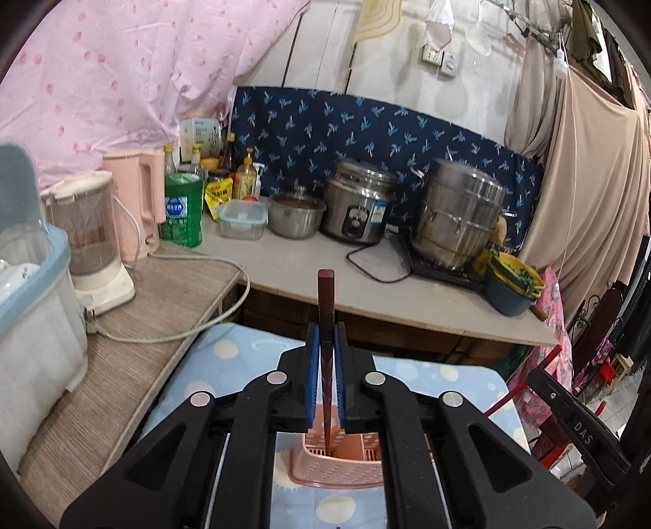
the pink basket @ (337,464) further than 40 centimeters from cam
nope
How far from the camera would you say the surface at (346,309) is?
Depth: 55.6 centimeters.
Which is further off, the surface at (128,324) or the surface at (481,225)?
Farther: the surface at (481,225)
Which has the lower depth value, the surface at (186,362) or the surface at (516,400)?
Pretty sure it's the surface at (186,362).
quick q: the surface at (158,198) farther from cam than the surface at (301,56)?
nope
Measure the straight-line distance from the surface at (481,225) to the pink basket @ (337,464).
Around 72.3 centimeters.
